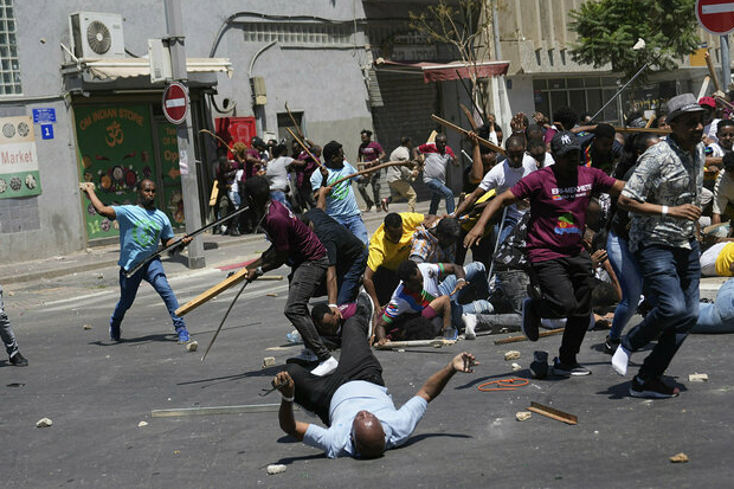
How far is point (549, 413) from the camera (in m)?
6.404
